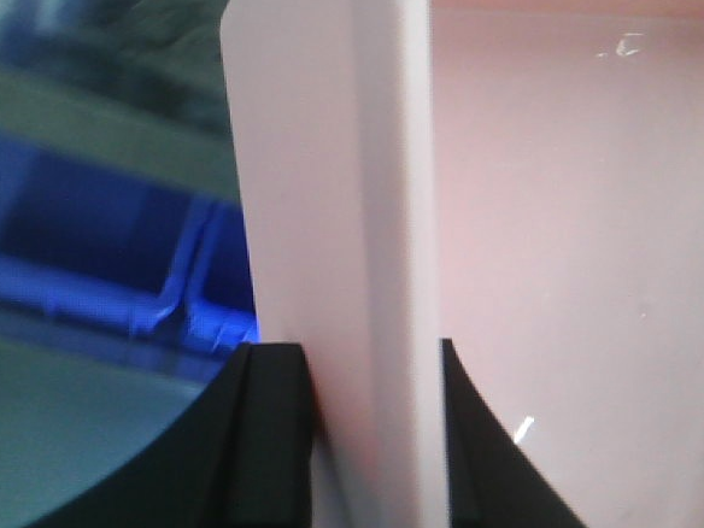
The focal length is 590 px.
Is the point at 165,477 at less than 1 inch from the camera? no
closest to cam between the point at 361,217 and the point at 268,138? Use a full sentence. Looking at the point at 361,217 and the point at 268,138, the camera sits closer to the point at 361,217.
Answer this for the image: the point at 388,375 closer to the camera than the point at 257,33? yes
